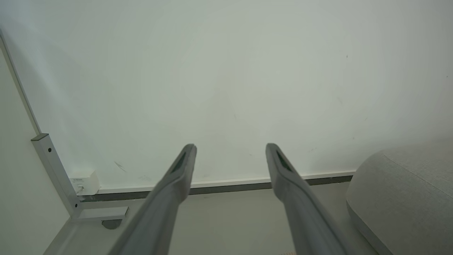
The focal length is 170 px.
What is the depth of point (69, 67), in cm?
54.1
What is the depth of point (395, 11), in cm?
57.7
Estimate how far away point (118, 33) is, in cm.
52.0
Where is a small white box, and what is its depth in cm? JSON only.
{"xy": [84, 179], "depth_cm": 66.3}
